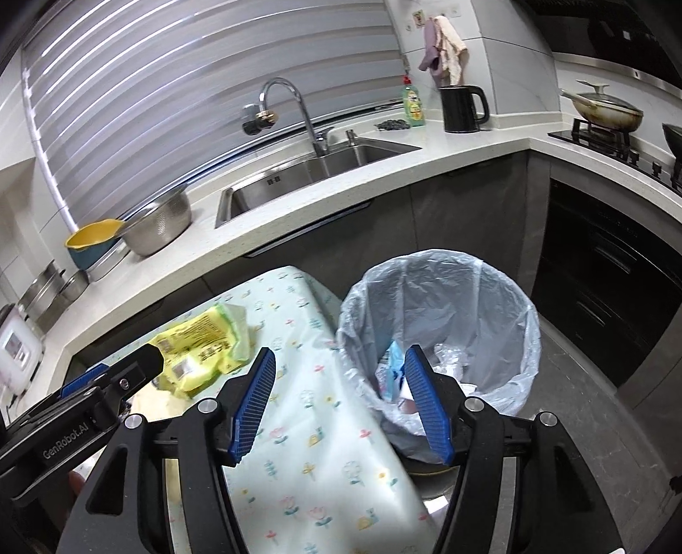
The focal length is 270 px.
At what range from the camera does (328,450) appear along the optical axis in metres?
0.212

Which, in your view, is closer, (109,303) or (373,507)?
(373,507)

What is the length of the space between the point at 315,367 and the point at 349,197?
36.4cm

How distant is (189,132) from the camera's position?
31.99 inches

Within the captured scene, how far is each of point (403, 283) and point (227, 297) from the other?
1.009ft

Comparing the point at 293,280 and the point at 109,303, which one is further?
the point at 109,303

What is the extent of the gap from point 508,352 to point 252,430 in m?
0.358

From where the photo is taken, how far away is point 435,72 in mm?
763

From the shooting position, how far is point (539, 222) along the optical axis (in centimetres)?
76.2

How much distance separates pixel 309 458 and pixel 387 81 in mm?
1326

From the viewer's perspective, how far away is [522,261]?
926 mm

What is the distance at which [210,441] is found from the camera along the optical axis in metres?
0.060

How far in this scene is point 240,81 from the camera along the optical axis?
784 millimetres

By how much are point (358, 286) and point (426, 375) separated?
0.271 metres

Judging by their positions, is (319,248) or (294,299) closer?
(294,299)

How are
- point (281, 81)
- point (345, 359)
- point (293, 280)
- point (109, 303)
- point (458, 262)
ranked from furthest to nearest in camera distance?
1. point (281, 81)
2. point (109, 303)
3. point (293, 280)
4. point (458, 262)
5. point (345, 359)

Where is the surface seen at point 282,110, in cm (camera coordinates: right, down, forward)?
(-23.3, -66.7, 91.3)

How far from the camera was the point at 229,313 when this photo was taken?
0.303m

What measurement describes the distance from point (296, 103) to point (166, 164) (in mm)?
571

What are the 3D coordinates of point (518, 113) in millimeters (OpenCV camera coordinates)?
(668, -626, 716)

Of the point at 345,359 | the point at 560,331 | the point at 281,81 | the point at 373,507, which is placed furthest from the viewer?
the point at 560,331

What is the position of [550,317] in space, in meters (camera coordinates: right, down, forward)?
(0.884, 0.161, 0.875)

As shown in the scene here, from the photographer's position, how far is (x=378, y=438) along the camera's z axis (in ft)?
0.698
